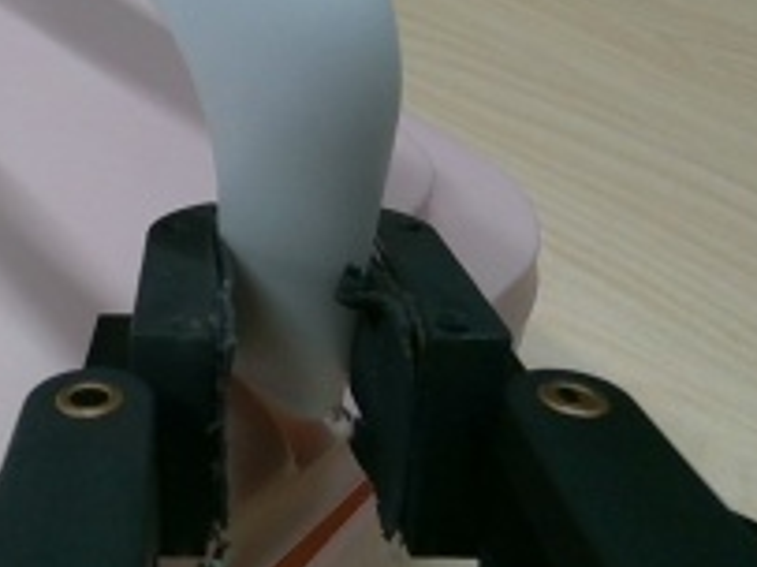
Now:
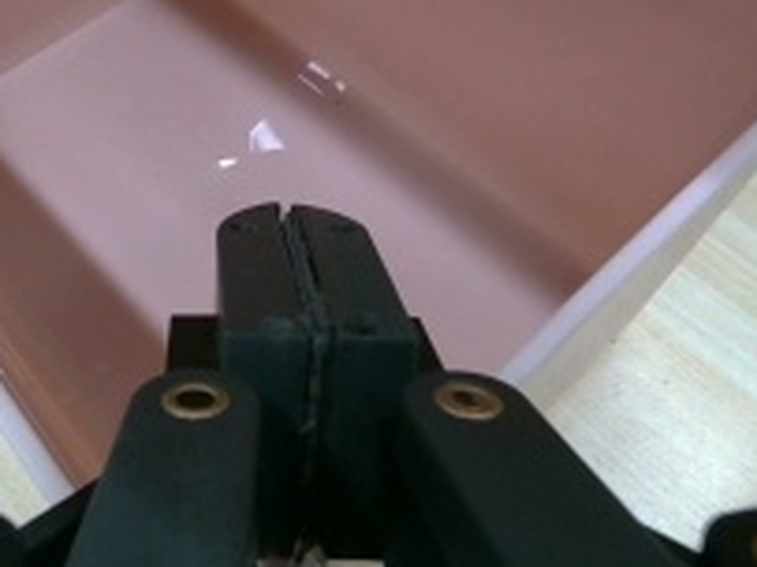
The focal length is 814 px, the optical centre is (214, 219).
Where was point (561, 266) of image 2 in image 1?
hidden
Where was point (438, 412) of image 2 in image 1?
on the gripper
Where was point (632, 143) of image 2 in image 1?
hidden
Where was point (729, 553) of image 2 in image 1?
on the gripper
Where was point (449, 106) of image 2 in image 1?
hidden
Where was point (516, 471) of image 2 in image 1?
on the gripper
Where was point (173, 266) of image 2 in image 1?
hidden
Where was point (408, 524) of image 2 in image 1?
on the gripper
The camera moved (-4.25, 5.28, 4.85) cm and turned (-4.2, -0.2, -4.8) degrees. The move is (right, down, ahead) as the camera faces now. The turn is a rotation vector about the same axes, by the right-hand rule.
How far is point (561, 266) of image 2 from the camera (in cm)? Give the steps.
Same point in image 1: hidden, so can't triangulate
Depth ≈ 23.4 cm
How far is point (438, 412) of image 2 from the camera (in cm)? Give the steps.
Same point in image 1: it moves with the camera, so can't triangulate
Depth ≈ 6.9 cm
